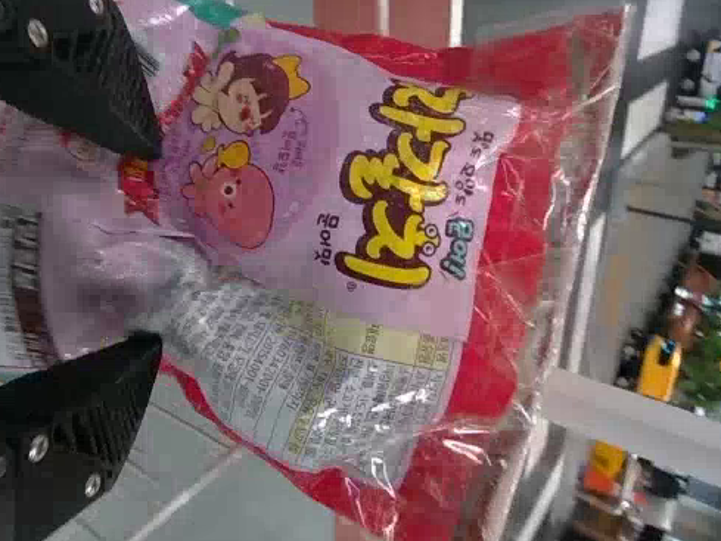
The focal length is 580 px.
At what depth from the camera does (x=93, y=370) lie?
0.133 m

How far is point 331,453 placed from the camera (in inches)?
5.82

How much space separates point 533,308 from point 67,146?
131 millimetres

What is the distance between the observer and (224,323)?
0.149 metres

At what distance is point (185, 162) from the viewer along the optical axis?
6.09 inches

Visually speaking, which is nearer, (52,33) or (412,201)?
(52,33)

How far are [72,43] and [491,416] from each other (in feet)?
0.419

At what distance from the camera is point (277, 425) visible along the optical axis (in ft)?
0.474

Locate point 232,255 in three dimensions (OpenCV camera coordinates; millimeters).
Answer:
(-33, -4, 152)

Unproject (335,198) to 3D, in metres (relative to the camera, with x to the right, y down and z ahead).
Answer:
(-0.006, -0.018, 0.143)

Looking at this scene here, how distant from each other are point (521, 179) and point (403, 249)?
0.113ft

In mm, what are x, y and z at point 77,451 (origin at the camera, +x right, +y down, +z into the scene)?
(-56, 36, 118)

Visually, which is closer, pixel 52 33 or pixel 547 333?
pixel 52 33

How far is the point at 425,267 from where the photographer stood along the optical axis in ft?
0.468

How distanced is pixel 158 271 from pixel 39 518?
2.44 inches

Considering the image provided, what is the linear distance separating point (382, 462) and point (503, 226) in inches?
2.68

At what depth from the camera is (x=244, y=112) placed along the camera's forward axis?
15.3 cm

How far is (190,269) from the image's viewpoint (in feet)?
0.501

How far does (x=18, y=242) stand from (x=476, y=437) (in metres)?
0.131

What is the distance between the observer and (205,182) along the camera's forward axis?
15.2cm
